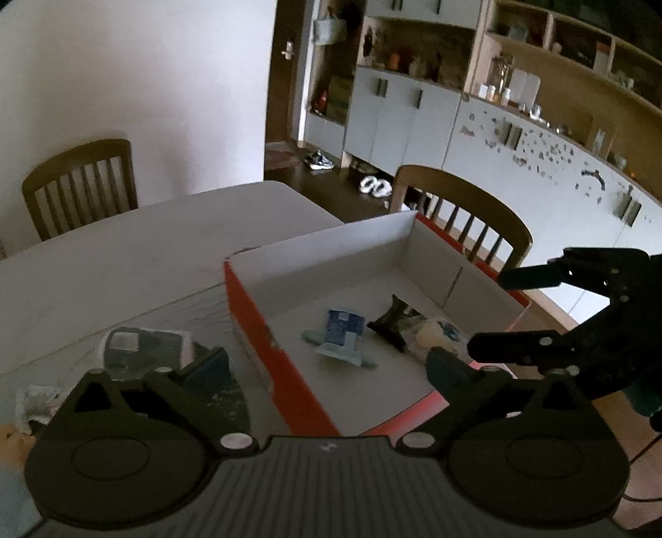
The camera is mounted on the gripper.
how far away is the white bench seen at (124, 257) from the camera in this shot
A rough figure will do. Reply in plain English.
=> Somewhere near 16 inches.
Which of the dark wrapper seen at (391, 325) or the white label seen at (125, 341) is the shorter distance from the camera? Reply in plain English.
=> It looks like the white label is nearer.
Which one is more in the foreground, point (118, 86) or the pale round-ish packet seen at (434, 337)? Reply in plain English.
=> Should be the pale round-ish packet seen at (434, 337).
I want to know how far the white box seen at (322, 252) is from the camera. A rough figure will do. Reply in plain English.
=> It's roughly 14 inches from the lens.
